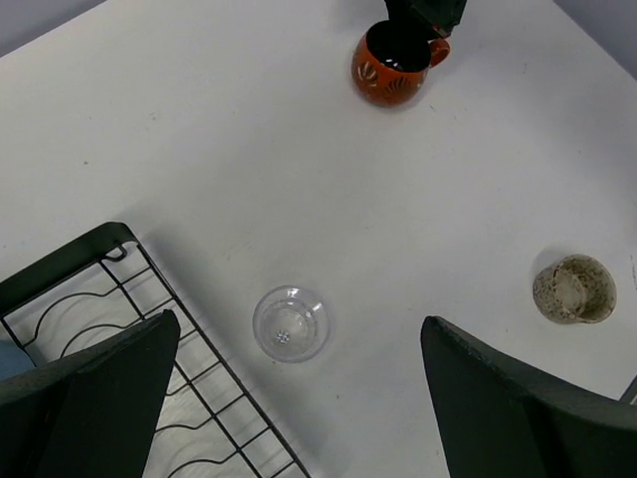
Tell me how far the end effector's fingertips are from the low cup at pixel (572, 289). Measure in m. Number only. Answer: 0.439
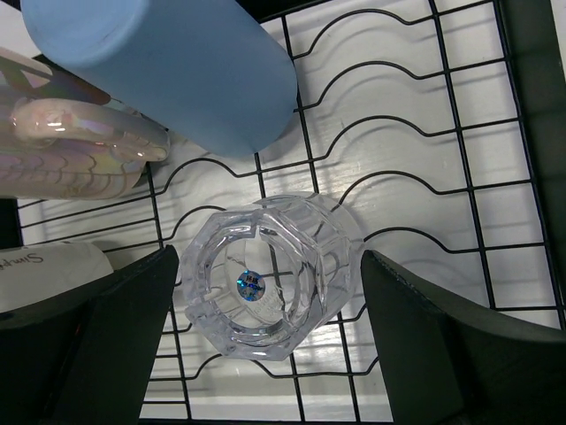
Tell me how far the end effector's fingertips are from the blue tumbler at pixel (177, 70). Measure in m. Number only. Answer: 0.084
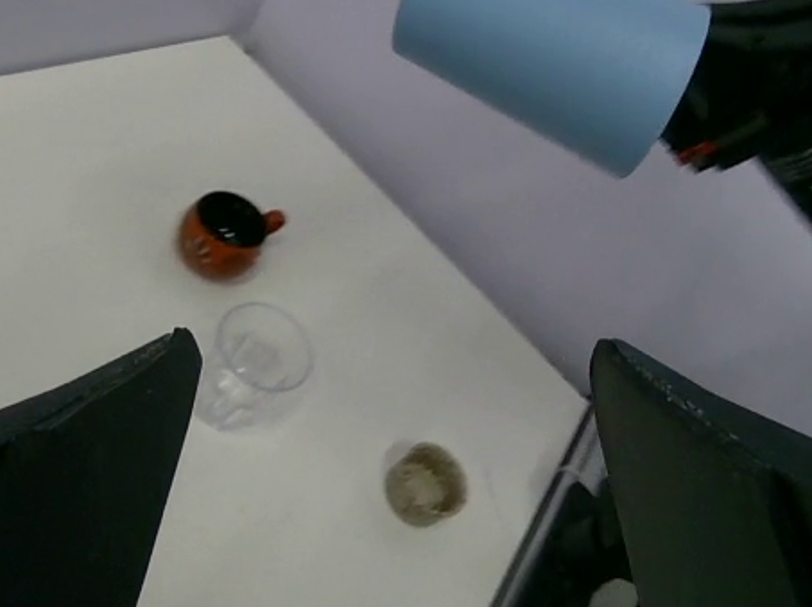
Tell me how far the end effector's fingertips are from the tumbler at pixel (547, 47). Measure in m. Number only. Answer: 0.204
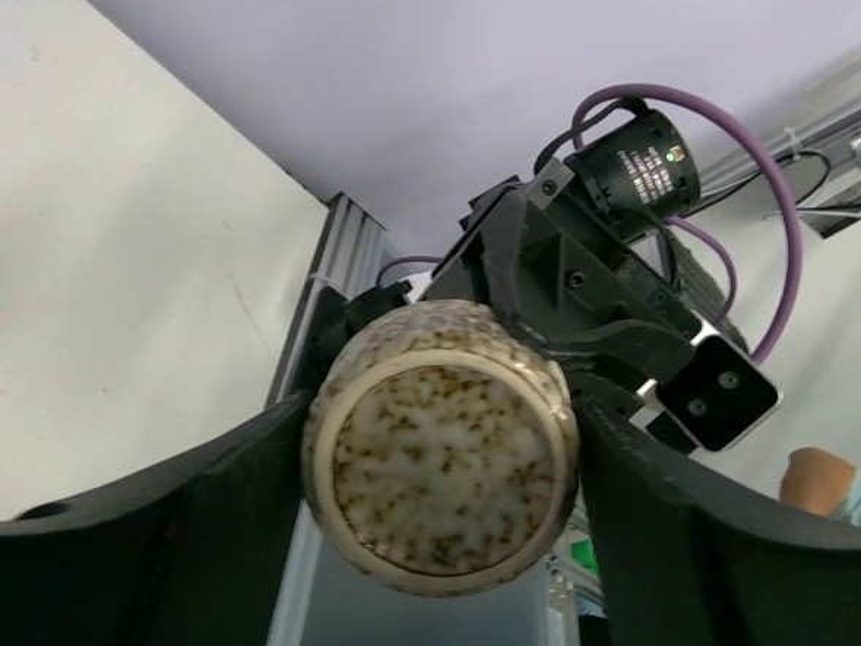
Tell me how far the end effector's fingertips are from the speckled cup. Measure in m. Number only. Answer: 0.022
